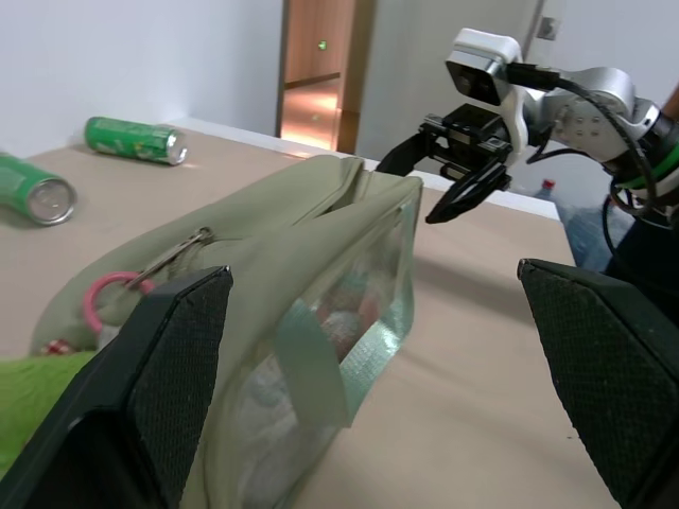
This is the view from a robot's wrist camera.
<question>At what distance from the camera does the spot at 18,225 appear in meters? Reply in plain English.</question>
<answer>Depth: 0.445 meters.</answer>
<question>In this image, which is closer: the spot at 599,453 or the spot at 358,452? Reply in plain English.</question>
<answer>The spot at 599,453, it seems.</answer>
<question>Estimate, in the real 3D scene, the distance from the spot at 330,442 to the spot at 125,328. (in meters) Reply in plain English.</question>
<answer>Around 0.225 meters, point to point.</answer>
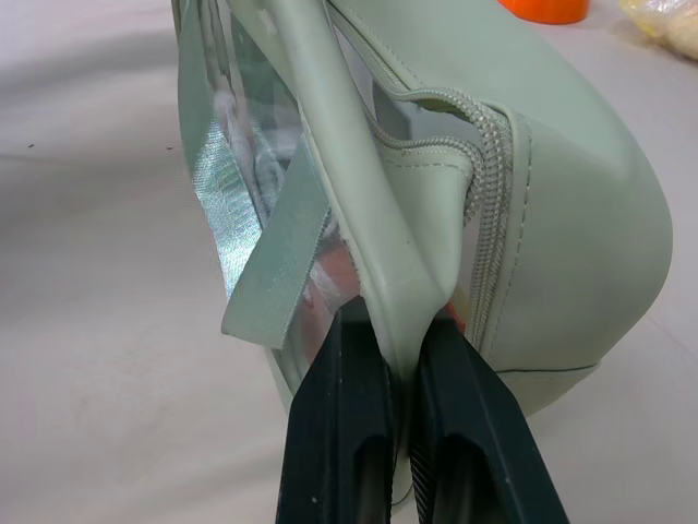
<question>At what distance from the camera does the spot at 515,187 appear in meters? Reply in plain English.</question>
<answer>Depth: 0.078 meters.</answer>
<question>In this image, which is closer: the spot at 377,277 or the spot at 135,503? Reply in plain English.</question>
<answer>The spot at 377,277, it seems.</answer>
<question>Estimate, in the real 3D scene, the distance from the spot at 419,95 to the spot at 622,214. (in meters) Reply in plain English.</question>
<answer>Around 0.049 meters, point to point.</answer>
